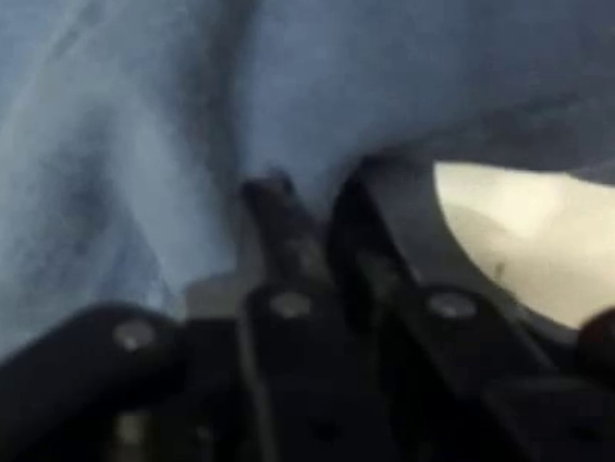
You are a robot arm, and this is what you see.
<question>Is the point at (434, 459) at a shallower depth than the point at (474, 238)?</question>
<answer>Yes</answer>
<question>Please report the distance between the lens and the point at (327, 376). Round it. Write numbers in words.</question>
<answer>Eleven centimetres</answer>
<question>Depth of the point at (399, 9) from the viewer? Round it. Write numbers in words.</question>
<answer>Nineteen centimetres</answer>
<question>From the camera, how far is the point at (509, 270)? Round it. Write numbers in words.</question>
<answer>Twenty-three centimetres</answer>
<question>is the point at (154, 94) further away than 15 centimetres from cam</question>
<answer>Yes</answer>
